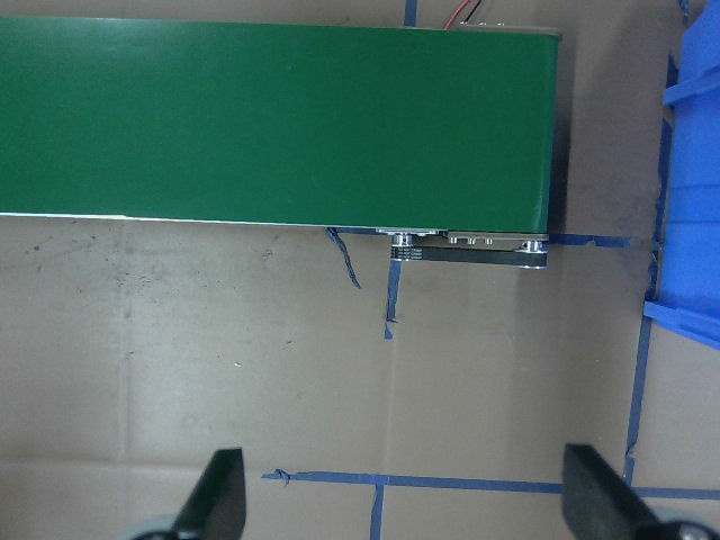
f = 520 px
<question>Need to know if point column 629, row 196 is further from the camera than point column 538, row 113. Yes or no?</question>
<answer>yes</answer>
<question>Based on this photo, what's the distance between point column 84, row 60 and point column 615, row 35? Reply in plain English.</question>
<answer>distance from point column 84, row 60 to point column 615, row 35 is roughly 44.3 cm</answer>
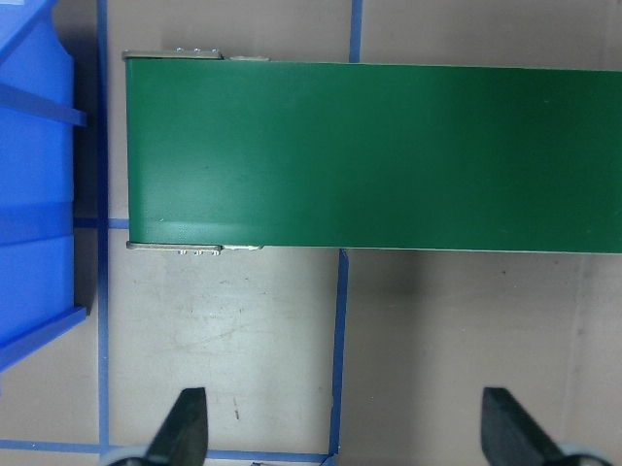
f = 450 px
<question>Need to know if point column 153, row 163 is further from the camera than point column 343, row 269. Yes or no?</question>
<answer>no</answer>
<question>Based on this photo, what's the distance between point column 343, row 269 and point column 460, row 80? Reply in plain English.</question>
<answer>distance from point column 343, row 269 to point column 460, row 80 is roughly 20.2 cm</answer>
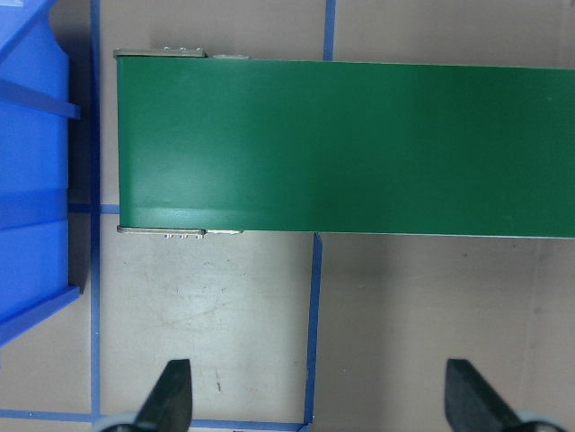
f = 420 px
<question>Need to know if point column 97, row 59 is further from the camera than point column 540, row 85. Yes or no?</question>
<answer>yes</answer>
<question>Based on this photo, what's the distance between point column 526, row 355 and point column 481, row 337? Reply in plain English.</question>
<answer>distance from point column 526, row 355 to point column 481, row 337 is roughly 5.7 cm</answer>
